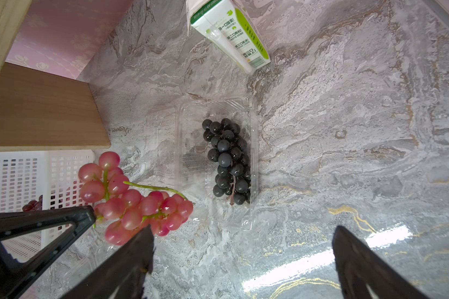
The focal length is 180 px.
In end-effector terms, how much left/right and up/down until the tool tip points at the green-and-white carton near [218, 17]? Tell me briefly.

2.1 cm left and 10.2 cm up, then it's aligned.

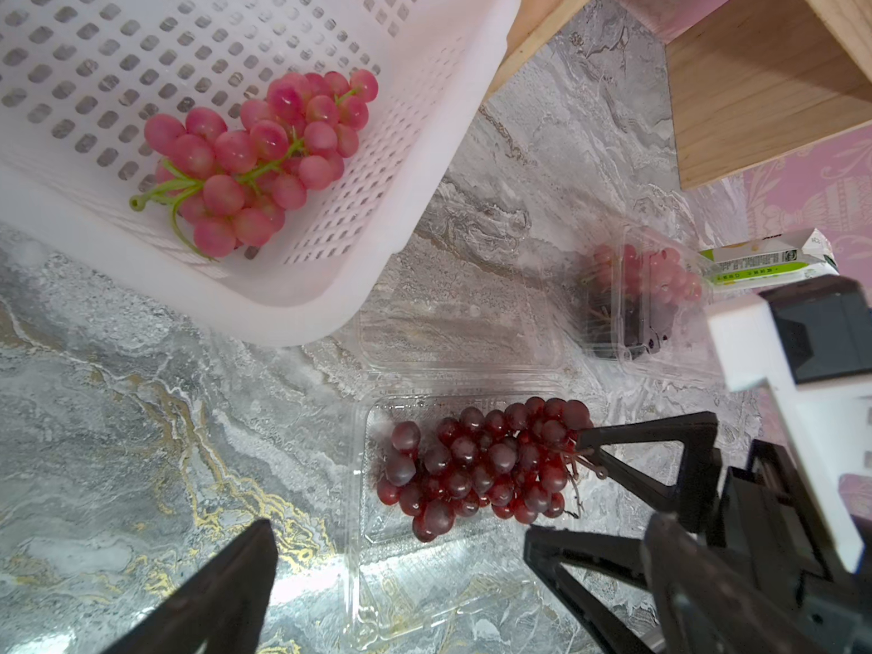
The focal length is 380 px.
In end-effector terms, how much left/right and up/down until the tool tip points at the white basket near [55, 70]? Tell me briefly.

19.9 cm left and 10.8 cm up, then it's aligned.

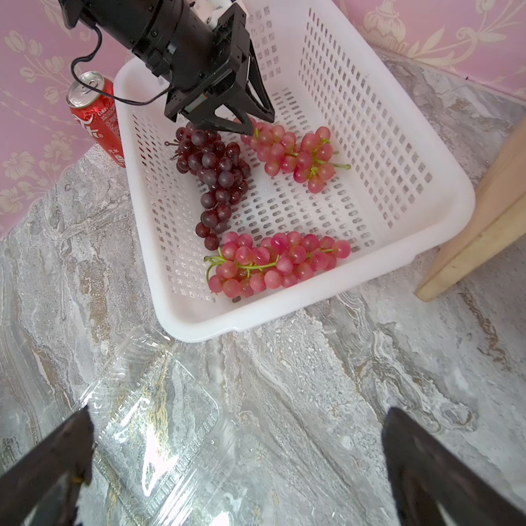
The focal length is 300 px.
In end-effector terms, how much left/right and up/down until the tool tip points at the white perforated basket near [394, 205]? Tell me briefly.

15.9 cm right and 0.0 cm up, then it's aligned.

